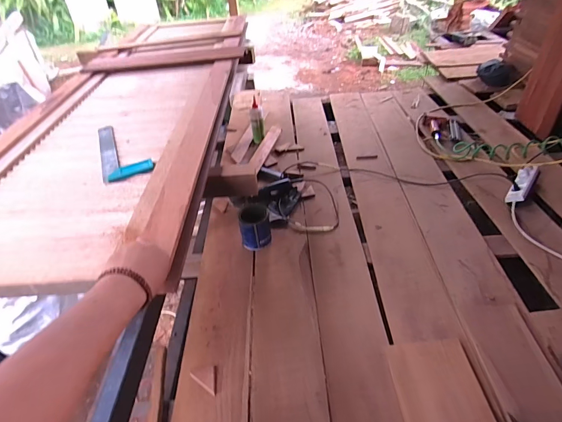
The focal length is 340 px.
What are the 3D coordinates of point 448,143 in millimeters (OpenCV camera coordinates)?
(712, -287, 1439)

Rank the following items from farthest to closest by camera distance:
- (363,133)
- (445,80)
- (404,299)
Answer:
(445,80) > (363,133) > (404,299)

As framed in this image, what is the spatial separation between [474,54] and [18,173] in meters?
2.317

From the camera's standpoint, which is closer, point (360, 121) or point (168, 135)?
point (168, 135)

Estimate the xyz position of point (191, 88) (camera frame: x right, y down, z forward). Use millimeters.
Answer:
(-284, -387, 1073)

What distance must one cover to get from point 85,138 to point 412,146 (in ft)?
4.240

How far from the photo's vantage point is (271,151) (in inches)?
63.40

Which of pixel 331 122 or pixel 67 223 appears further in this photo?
pixel 331 122

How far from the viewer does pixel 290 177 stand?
144.6 centimetres

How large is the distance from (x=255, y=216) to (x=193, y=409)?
570 millimetres

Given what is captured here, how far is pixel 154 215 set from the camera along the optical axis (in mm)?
615

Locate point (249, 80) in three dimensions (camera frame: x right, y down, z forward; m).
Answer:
(-0.255, -1.073, 2.786)

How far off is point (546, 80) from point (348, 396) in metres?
1.309

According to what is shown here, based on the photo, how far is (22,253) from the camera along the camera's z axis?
589mm

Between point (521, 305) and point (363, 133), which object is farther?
point (363, 133)

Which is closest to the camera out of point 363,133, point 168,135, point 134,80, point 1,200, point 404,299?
point 1,200

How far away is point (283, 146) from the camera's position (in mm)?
1630

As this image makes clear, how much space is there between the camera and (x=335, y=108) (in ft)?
6.111

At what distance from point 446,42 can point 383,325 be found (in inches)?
81.04

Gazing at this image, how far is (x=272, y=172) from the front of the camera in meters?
1.478

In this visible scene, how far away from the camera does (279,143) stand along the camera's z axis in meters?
1.663

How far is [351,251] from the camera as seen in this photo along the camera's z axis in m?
1.149

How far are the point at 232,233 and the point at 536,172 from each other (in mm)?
1107
